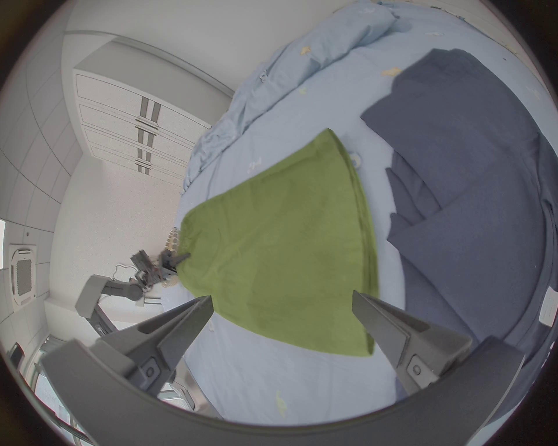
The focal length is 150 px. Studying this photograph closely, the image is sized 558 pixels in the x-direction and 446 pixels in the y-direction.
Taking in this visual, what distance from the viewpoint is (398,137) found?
125 mm

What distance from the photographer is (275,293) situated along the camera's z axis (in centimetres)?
17.2

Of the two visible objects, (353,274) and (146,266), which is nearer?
(353,274)

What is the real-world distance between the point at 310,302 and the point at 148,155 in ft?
7.266

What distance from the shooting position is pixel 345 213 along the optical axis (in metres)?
0.147

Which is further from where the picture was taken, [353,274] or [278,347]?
[278,347]

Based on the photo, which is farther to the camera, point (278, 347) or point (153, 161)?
point (153, 161)

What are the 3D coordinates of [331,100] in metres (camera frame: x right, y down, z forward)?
(0.100, -0.230, 0.223)

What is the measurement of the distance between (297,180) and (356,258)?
129 millimetres

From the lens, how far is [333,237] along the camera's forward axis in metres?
0.149

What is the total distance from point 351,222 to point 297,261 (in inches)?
2.84

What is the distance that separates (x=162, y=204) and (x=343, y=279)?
120.99 inches

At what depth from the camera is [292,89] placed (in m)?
0.337

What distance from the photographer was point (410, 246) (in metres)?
0.103

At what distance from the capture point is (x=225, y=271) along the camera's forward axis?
10.15 inches

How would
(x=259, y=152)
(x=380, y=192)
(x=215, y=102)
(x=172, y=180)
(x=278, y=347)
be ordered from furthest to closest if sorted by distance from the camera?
(x=172, y=180)
(x=215, y=102)
(x=259, y=152)
(x=278, y=347)
(x=380, y=192)

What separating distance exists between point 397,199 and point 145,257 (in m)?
0.585

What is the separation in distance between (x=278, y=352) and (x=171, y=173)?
239.1 cm

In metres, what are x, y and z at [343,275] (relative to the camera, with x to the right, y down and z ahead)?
(0.060, 0.047, 0.129)

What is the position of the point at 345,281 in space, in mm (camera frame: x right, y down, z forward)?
(61, 52, 126)

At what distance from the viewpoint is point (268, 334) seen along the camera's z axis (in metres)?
0.159

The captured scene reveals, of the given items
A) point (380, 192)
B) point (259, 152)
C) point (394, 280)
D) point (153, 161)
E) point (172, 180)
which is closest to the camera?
point (394, 280)

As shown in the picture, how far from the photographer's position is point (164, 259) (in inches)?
15.75
